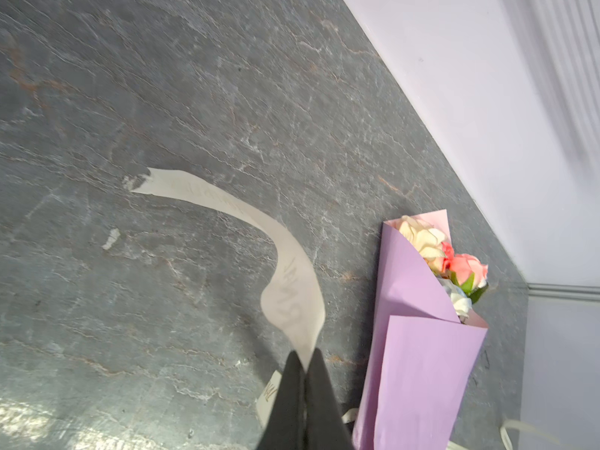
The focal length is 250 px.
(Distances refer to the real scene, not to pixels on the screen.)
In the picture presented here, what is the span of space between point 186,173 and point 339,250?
21.3 centimetres

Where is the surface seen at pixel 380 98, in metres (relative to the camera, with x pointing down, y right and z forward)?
(-0.209, 0.142, 0.445)

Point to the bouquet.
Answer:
(422, 351)

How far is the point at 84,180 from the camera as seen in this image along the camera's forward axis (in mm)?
205

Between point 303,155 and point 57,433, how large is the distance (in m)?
0.33

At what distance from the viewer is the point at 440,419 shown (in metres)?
0.38

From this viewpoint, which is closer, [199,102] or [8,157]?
[8,157]

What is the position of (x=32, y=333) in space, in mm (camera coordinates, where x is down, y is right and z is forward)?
(72, -191, 181)

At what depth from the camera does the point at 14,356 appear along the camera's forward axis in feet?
0.57

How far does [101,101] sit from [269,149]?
163 millimetres

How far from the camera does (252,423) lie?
262 millimetres

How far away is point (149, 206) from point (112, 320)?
0.09 metres

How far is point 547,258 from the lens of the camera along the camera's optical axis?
0.70m

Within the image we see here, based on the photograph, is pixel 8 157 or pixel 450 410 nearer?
pixel 8 157

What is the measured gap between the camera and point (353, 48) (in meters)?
0.42

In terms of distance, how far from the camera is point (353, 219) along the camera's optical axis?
0.38 m

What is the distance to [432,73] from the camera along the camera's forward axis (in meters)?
0.47

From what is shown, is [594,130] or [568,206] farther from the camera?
[568,206]
